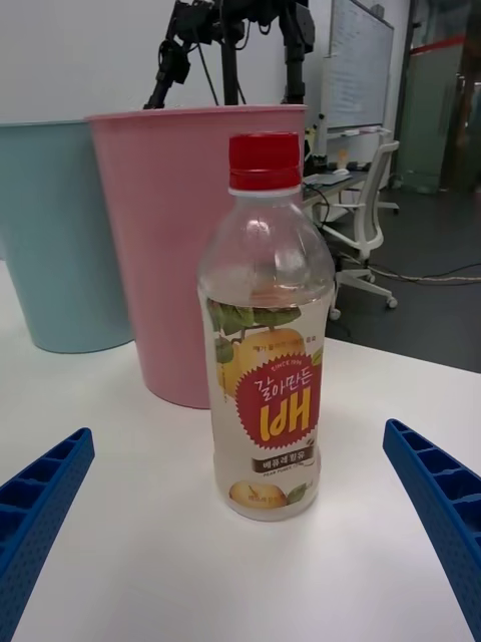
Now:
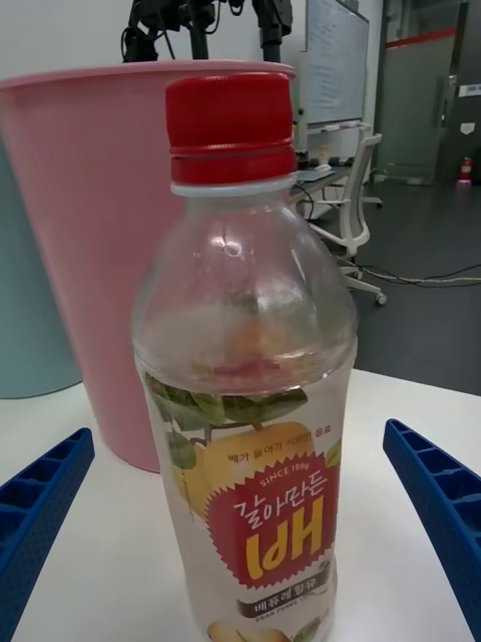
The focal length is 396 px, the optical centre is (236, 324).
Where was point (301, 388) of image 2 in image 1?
[297, 306]
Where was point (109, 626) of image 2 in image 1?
[159, 495]
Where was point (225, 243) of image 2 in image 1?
[259, 223]
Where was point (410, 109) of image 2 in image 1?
[432, 116]
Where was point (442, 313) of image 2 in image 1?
[451, 318]
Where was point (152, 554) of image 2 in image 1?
[187, 457]
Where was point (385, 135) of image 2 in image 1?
[404, 142]
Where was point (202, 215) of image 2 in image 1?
[246, 207]
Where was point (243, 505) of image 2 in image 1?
[260, 382]
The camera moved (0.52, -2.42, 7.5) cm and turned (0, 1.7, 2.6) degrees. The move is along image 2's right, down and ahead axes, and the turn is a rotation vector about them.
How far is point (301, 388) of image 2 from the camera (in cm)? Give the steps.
Same point in image 1: (297, 306)
Lens distortion: small
With the camera's turn undone = (297, 306) rotated by (0, -1.7, -2.6) degrees = (284, 304)
Parallax in y = 304 - 388 = -84 px
Pixels from centre = 304 - 324 = -20 px
Depth = (focal length * move down - pixels from centre * move ahead) / parallax = (396 * (-2.42) - (-20) * 7.5) / (-84) = (-958.32 - (-150)) / (-84) = -808.32 / (-84) = 9.6 cm
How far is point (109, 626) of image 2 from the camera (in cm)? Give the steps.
Same point in image 1: (159, 495)
Lens distortion: too large to triangulate
Estimated depth: about 17.5 cm
